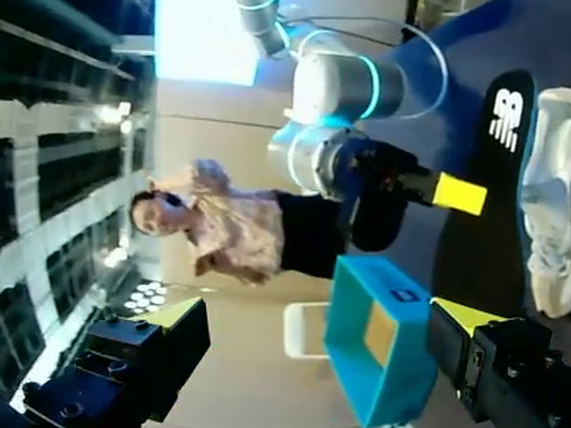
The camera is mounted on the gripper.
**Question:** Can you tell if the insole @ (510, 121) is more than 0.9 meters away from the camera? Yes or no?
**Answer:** no

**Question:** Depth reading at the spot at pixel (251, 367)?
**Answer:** 2.245 meters

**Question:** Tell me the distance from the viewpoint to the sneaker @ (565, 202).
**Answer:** 0.214 meters

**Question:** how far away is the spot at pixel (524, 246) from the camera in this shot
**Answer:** 0.370 meters

